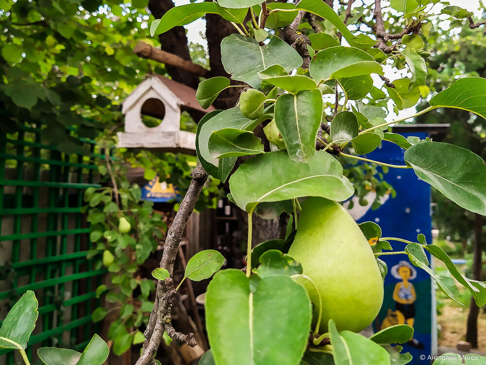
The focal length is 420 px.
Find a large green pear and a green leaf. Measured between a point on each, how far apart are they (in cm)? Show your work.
Large green pear: pixel (337, 265), depth ≈ 29.8 cm
Green leaf: pixel (287, 179), depth ≈ 29.2 cm
Offset across the image ≈ 7.1 cm
Depth offset = 29.8 − 29.2 = 0.6 cm
Distance = √(offset across the image² + depth offset²) = √(7.1² + 0.6²) = 7.1 cm
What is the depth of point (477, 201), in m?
0.321
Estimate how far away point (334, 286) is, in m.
0.292
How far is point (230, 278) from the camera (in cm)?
26.8
